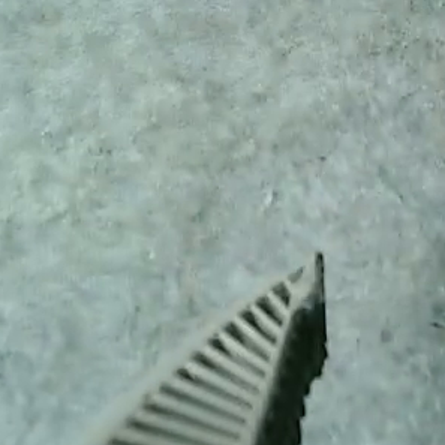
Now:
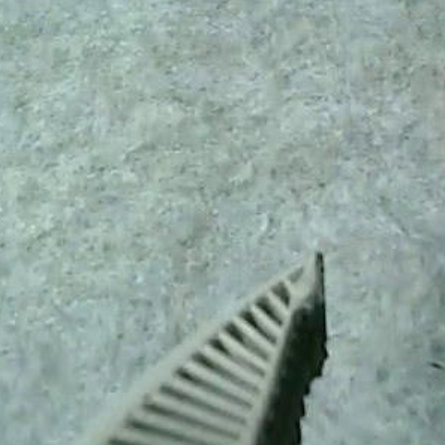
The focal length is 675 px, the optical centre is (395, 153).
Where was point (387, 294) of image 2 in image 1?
[388, 259]
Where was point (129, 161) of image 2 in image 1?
[136, 141]
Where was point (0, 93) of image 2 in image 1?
[8, 80]
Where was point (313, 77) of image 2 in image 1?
[310, 53]
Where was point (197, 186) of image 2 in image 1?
[202, 163]
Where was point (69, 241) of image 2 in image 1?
[83, 221]
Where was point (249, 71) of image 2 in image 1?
[247, 49]
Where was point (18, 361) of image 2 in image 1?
[41, 336]
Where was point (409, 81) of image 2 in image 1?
[403, 55]
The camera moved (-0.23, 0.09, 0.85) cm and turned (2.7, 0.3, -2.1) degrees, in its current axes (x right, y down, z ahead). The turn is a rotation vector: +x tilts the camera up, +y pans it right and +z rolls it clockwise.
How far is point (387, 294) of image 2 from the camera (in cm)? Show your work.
In image 1: (388, 259)
Lens distortion: small
Corrected for the turn = (388, 259) rotated by (-2.7, -0.3, 2.1) degrees = (380, 291)
Disparity in x = 380 - 387 = -7 px, too small to triangulate
Depth by eye: about 19.9 cm
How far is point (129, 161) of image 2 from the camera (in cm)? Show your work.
In image 1: (136, 141)
Lens distortion: small
Corrected for the turn = (136, 141) rotated by (-2.7, -0.3, 2.1) degrees = (132, 163)
Disparity in x = 132 - 129 = 3 px, too small to triangulate
Depth by eye: about 23.4 cm
